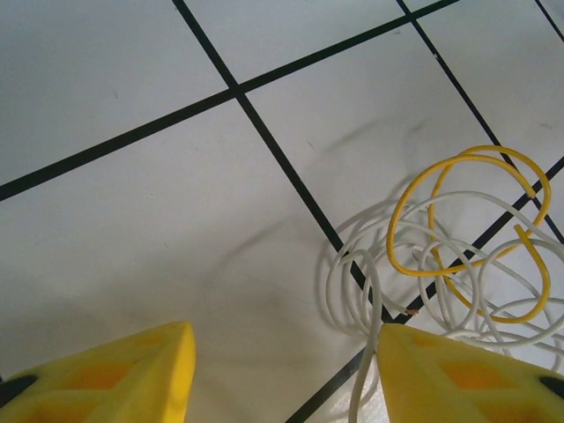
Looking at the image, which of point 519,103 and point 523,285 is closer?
point 523,285

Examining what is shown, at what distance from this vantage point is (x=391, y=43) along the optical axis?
0.155 meters

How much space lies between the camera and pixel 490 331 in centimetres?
12.0

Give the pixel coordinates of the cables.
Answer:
(458,256)

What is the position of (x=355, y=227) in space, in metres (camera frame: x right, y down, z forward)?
(0.027, 0.005, 0.127)

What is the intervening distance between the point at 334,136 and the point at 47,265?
0.102 m

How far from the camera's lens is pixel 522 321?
0.378ft

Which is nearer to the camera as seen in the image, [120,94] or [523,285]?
[120,94]

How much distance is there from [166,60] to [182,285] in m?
0.076

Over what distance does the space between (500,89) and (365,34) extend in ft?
0.253

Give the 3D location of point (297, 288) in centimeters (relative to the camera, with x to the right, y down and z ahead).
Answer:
(0.6, 2.5, 11.4)

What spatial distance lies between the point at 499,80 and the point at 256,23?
12.6 centimetres

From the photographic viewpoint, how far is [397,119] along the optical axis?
14.5 centimetres

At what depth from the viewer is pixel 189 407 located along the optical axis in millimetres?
96

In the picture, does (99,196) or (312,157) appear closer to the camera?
(99,196)

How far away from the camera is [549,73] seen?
0.618 ft

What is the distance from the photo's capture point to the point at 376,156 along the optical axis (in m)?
0.137

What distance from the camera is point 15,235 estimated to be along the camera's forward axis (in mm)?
92
